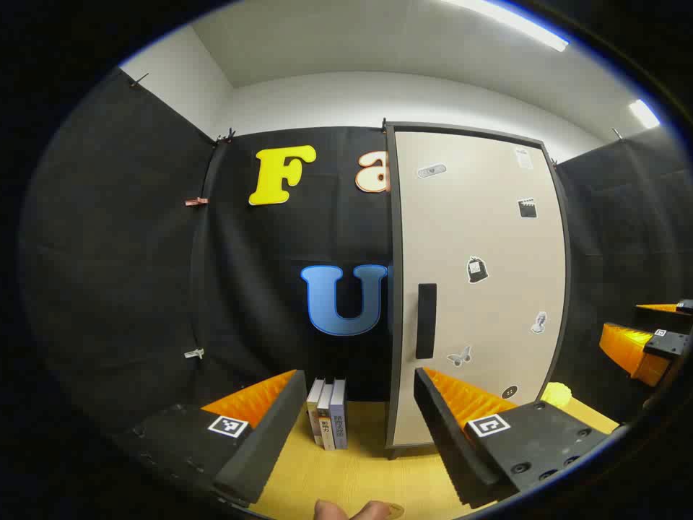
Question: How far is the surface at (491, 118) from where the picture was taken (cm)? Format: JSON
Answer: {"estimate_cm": 85.9}

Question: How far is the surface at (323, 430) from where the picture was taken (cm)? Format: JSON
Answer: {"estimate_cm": 45.9}

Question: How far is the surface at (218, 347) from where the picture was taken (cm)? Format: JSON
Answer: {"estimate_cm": 81.0}

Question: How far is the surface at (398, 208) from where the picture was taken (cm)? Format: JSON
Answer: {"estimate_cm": 39.0}

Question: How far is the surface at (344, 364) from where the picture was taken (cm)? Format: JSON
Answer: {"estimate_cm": 83.9}

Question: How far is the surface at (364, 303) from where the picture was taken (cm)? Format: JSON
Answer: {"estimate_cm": 83.8}

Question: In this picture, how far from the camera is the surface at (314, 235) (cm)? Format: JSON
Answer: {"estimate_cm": 86.9}

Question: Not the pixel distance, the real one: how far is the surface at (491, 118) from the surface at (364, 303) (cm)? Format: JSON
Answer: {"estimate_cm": 128.8}

